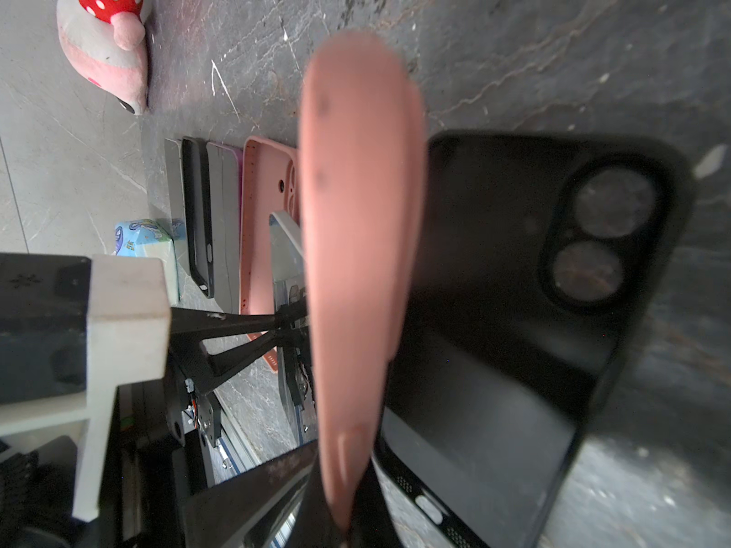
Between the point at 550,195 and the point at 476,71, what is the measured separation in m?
0.046

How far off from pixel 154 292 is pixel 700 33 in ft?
0.516

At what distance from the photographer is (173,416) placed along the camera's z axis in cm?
14.8

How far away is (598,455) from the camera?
0.097 metres

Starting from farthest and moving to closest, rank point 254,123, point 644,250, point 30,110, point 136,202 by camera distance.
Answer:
point 136,202 > point 30,110 > point 254,123 > point 644,250

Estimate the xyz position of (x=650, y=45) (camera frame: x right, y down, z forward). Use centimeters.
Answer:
(6.7, -5.0, 7.7)

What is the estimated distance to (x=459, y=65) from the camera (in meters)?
0.109

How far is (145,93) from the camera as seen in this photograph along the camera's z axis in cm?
40.6

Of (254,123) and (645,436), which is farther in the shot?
(254,123)

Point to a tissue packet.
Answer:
(143, 236)

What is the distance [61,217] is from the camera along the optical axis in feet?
1.704

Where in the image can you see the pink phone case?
[359, 214]

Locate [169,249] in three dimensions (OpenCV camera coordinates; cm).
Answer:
(-29.2, -3.5, 43.8)

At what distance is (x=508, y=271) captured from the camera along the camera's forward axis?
0.107 m

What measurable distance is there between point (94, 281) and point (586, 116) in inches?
6.07

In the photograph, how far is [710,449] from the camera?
3.19 inches

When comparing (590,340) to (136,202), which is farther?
(136,202)

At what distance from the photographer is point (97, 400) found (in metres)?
0.088

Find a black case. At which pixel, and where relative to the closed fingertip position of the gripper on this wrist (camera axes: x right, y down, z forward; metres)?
(516, 332), offset (0.057, -0.032, 0.013)

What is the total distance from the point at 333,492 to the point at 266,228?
18.4cm
